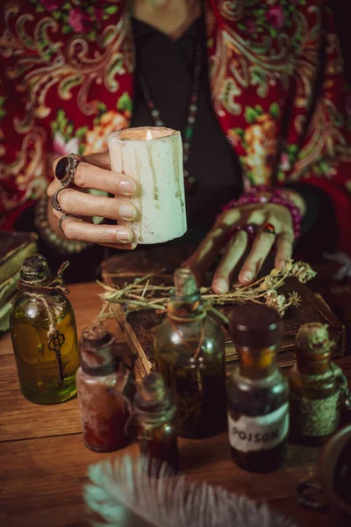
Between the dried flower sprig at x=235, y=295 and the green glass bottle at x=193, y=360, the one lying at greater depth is the dried flower sprig.
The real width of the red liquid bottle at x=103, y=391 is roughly 4 centimetres.
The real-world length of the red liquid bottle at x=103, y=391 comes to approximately 9 centimetres.
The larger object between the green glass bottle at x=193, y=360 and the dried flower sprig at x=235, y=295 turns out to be the dried flower sprig.
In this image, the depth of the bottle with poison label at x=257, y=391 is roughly 62 centimetres.
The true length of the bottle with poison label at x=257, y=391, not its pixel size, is 12 centimetres.
